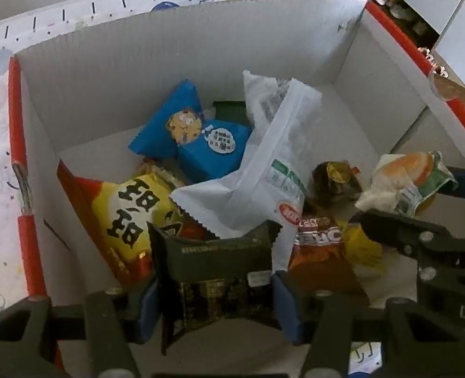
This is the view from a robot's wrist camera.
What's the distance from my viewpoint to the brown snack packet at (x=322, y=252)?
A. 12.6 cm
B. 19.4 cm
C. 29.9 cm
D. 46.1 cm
B.
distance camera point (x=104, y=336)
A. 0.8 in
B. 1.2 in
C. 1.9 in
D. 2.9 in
D.
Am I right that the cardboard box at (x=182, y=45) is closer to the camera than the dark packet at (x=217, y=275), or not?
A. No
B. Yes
A.
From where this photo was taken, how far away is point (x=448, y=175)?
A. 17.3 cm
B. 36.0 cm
A.
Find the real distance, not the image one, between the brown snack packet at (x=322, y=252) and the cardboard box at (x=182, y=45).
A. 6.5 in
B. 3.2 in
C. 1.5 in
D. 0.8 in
A.
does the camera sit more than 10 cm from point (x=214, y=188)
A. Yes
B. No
A.
